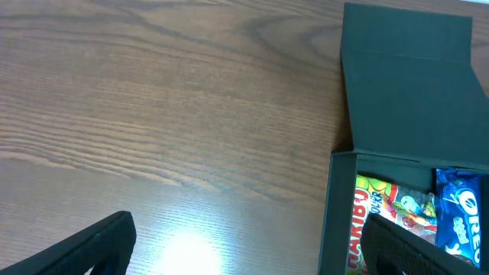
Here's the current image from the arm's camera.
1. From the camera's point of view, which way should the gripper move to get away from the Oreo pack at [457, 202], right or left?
left
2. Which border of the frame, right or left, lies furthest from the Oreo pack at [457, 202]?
left
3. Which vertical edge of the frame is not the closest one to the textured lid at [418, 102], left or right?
left
